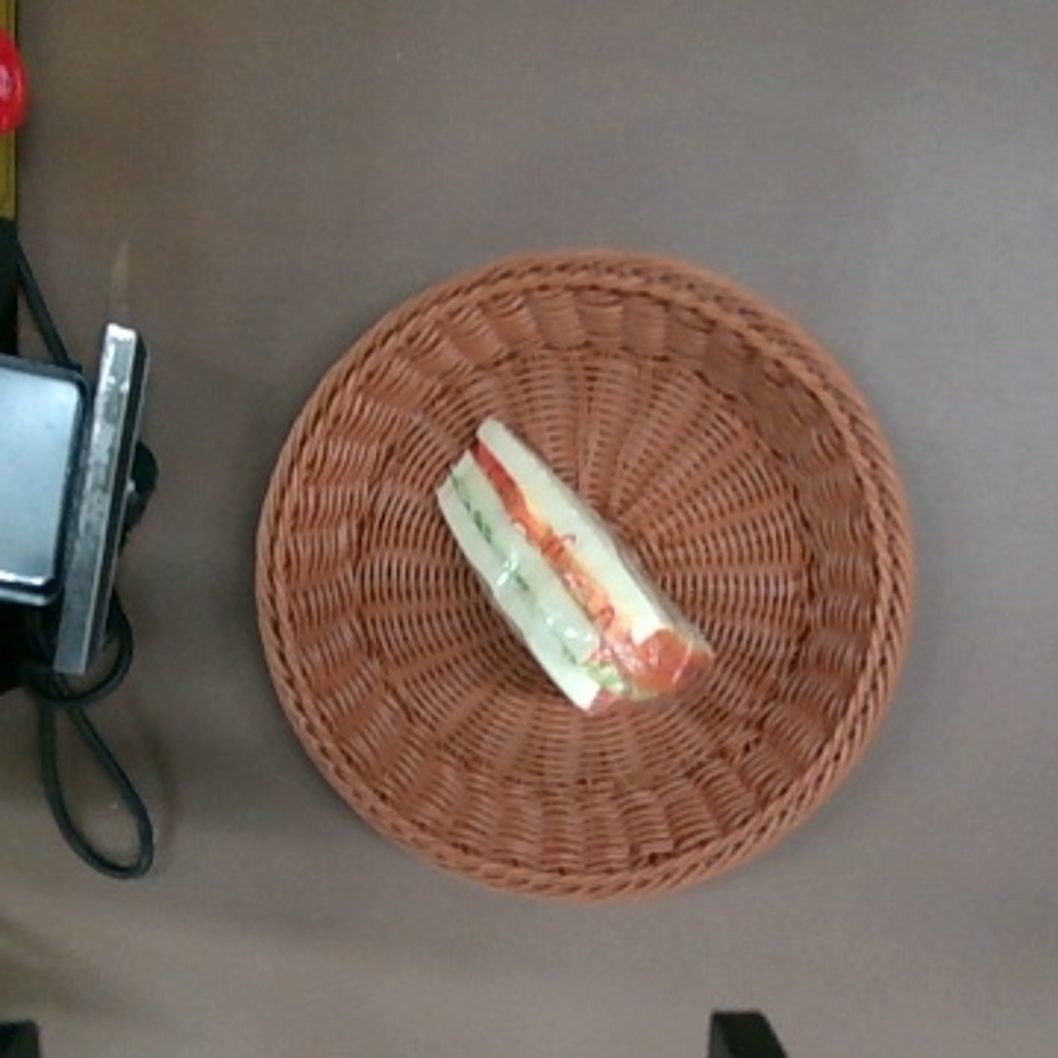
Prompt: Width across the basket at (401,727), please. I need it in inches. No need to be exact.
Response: 11 inches

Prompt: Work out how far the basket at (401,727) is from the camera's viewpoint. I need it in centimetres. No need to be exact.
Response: 57 centimetres

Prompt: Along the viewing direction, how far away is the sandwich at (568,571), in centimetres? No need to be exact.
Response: 46 centimetres

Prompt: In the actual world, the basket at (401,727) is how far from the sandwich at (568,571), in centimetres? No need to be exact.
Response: 15 centimetres

